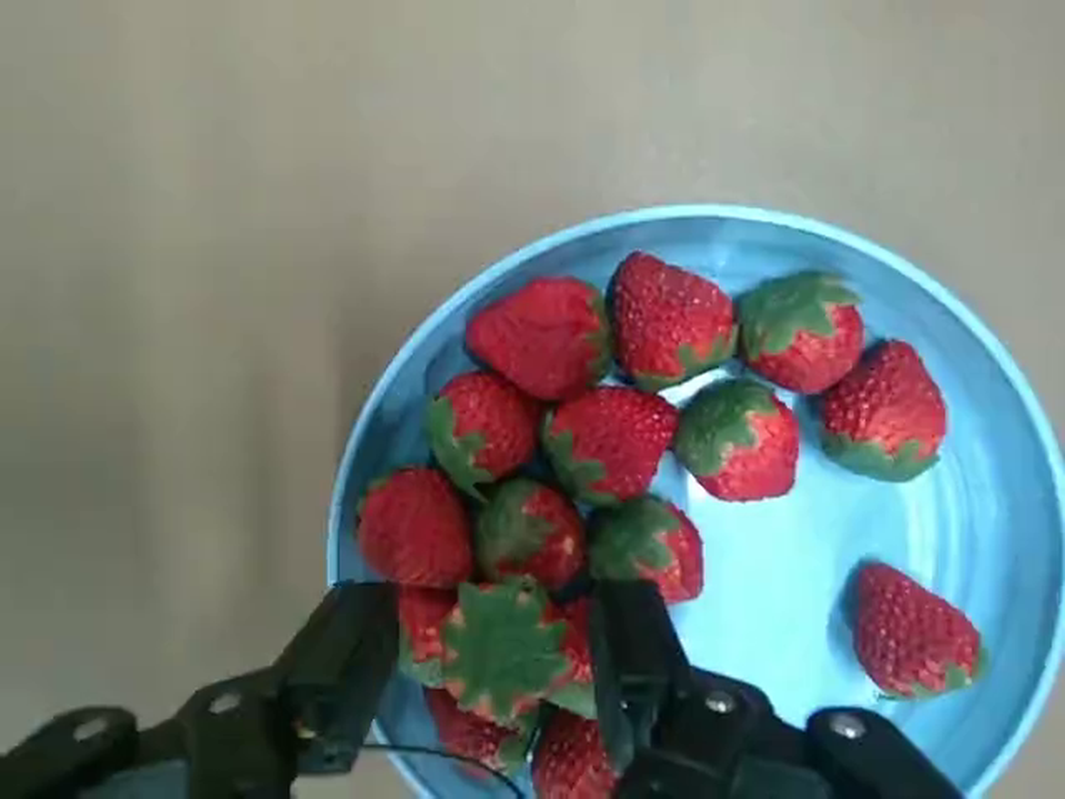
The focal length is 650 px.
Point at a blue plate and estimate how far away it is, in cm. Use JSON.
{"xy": [982, 483], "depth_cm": 17.7}
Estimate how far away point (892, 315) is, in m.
0.170
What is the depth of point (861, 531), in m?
0.188
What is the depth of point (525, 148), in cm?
18.3
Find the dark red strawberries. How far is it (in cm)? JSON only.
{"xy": [624, 436], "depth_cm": 16.4}
